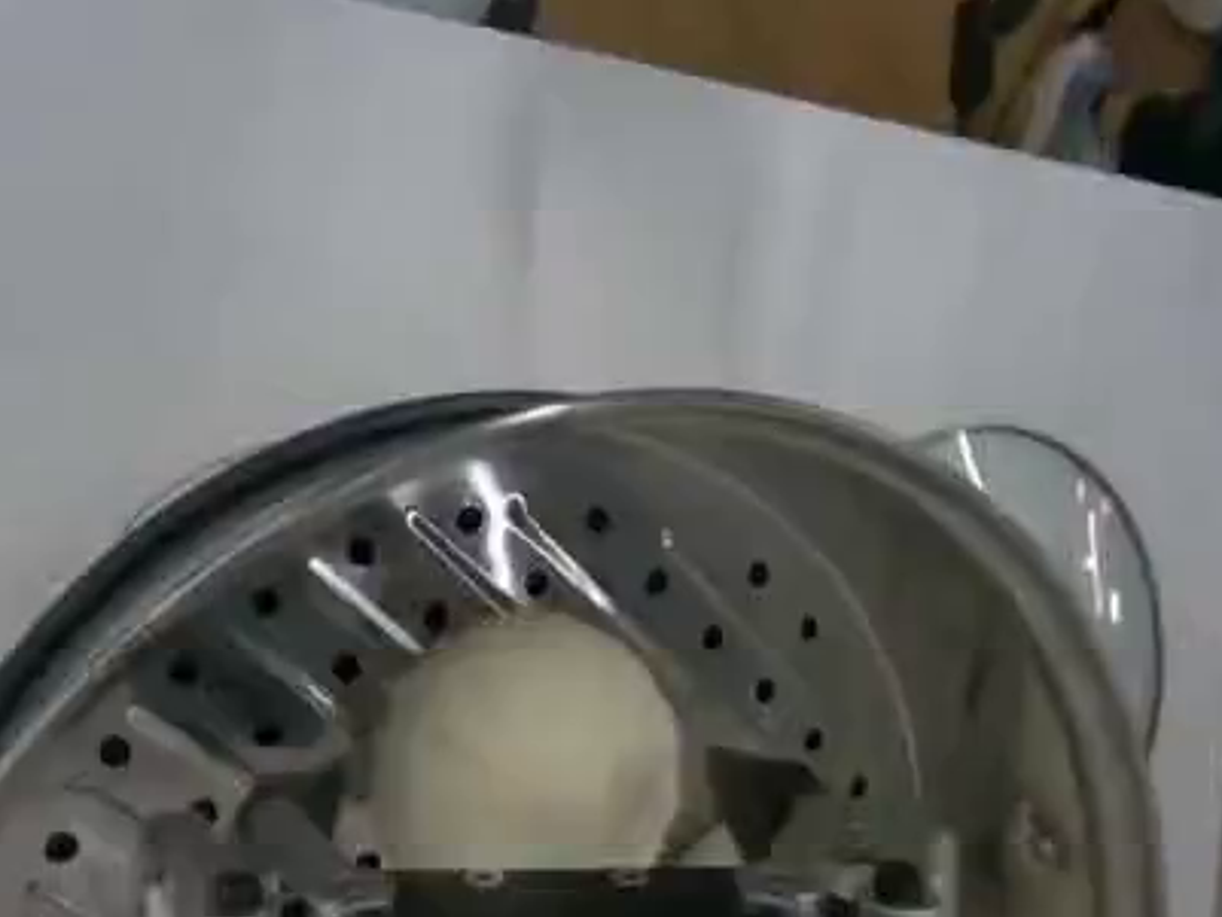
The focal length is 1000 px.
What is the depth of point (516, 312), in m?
0.399
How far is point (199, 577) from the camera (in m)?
0.193
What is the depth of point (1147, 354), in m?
0.537
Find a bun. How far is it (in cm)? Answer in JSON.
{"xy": [525, 757], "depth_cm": 20.4}
